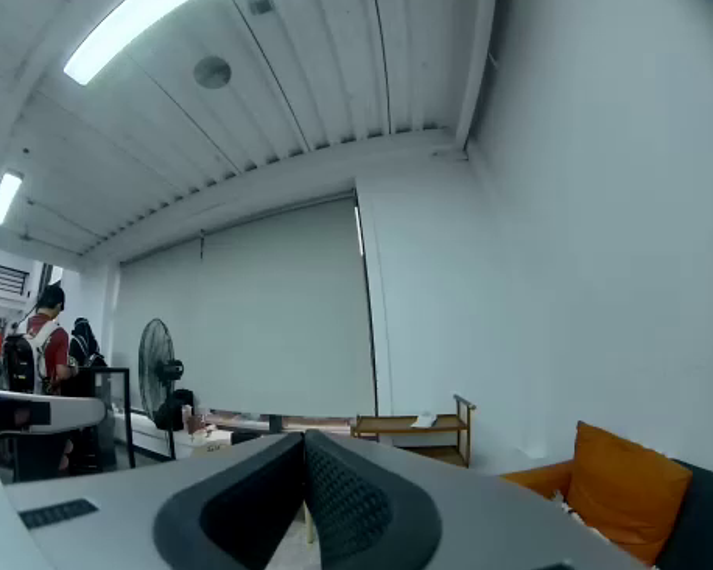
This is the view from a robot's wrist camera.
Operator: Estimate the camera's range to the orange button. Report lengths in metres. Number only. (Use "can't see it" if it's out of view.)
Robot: can't see it
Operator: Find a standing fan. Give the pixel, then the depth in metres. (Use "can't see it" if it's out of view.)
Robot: (154, 365), 1.19 meters
